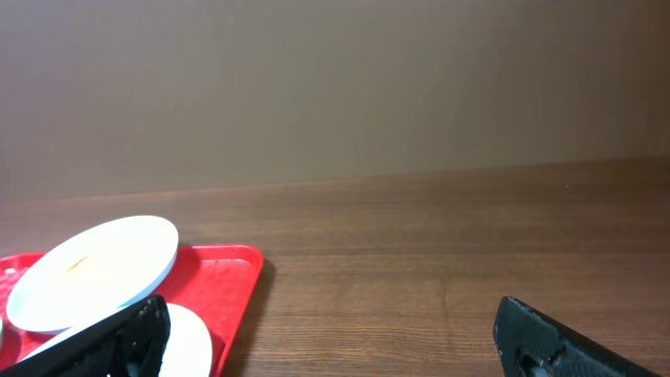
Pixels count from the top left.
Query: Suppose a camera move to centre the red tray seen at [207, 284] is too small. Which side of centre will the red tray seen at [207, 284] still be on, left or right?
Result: left
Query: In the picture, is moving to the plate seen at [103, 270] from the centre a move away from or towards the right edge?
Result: away from
